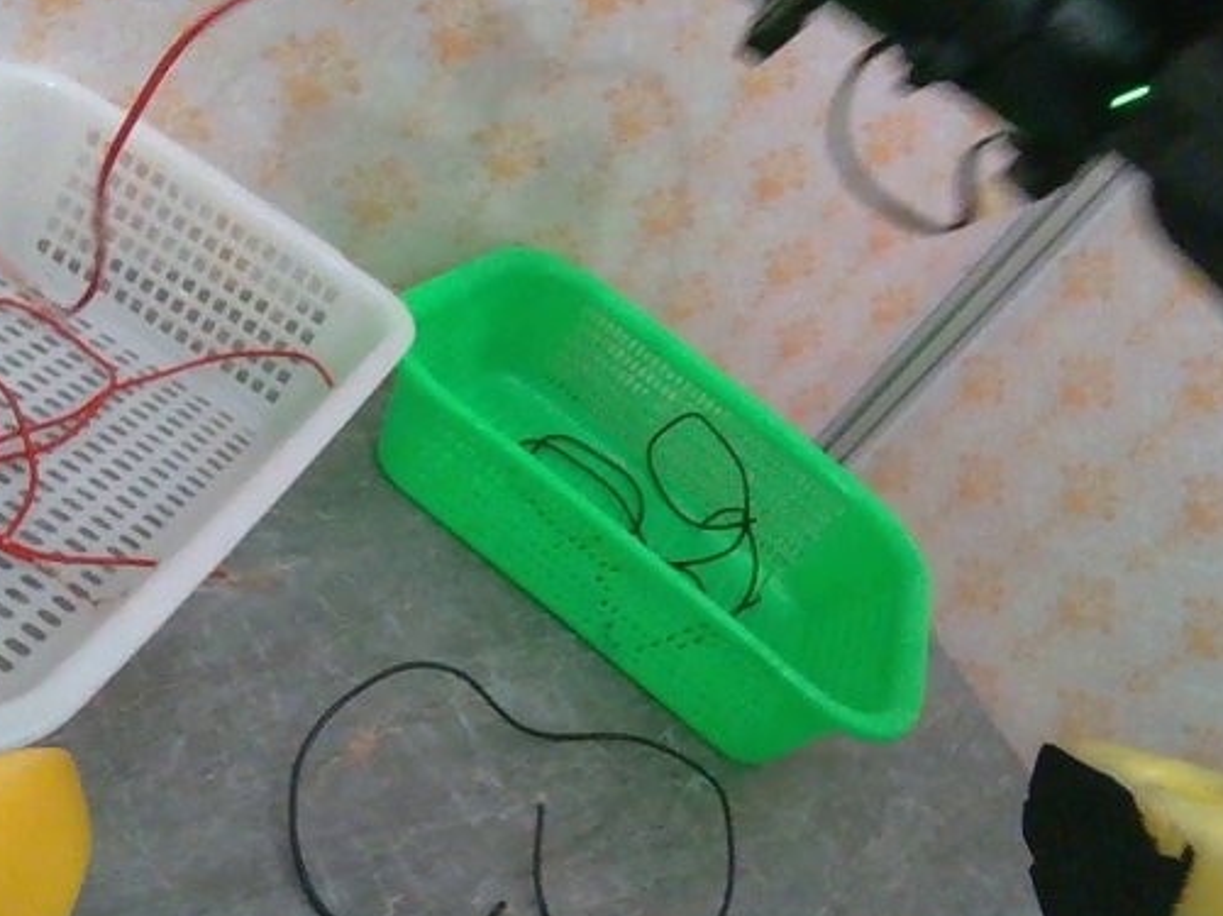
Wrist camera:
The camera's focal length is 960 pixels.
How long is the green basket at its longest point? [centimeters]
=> 36.4 cm.
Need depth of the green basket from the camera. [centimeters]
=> 73.8 cm.
